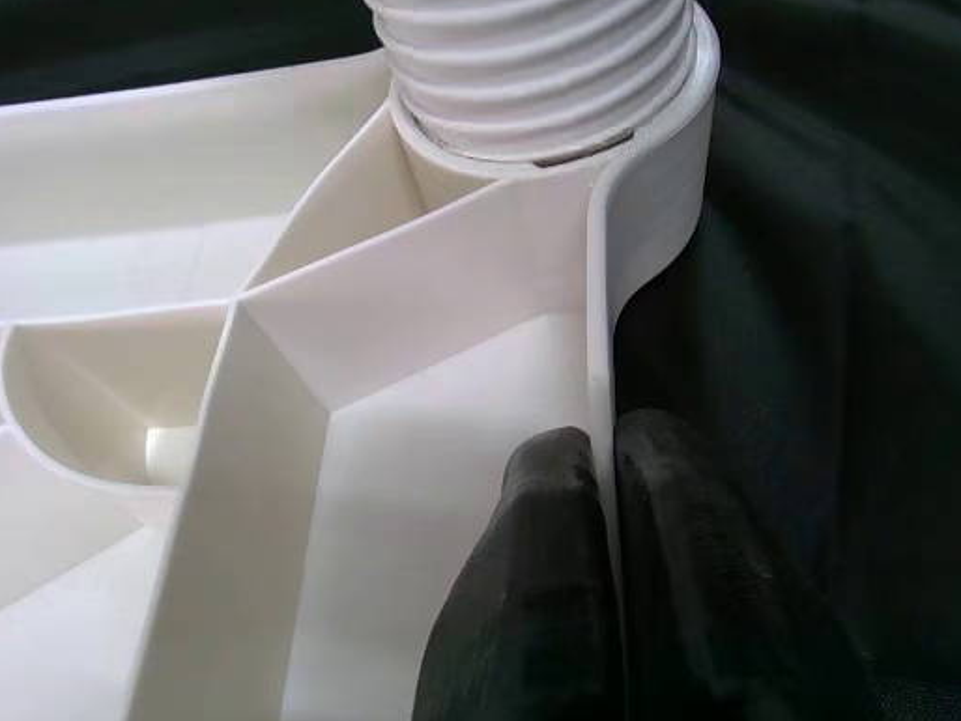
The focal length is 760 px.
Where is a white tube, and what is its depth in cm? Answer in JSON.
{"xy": [535, 55], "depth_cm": 10.9}
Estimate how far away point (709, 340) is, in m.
0.167
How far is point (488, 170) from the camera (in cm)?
13.1
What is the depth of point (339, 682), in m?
0.130
